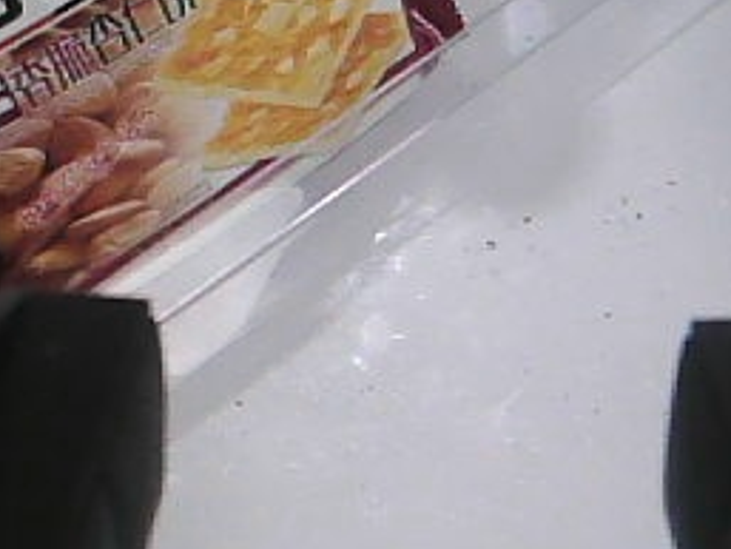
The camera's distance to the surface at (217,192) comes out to 356 mm.
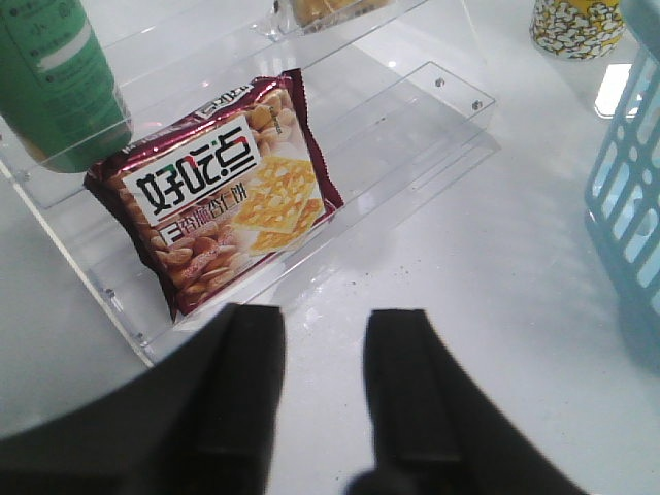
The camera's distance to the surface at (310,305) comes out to 363 mm.
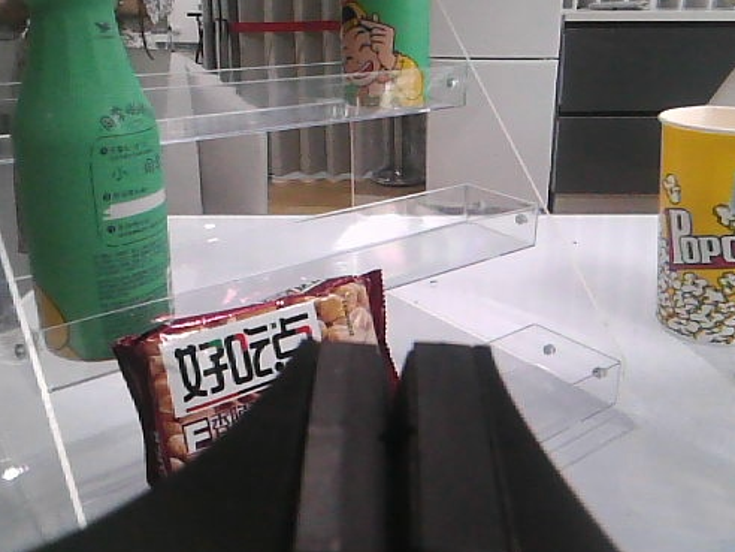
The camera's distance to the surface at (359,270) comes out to 436 mm.
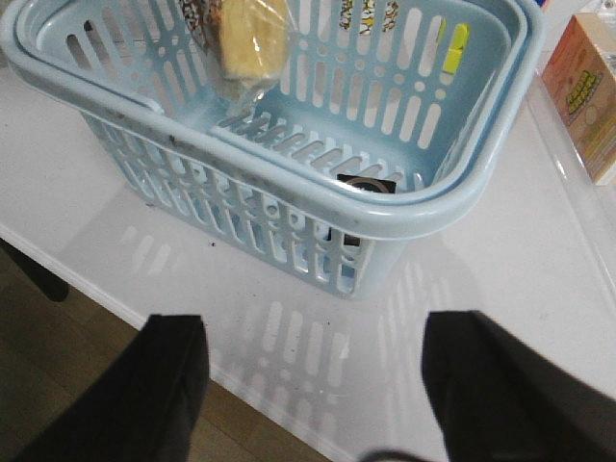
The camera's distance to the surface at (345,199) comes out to 229 mm.
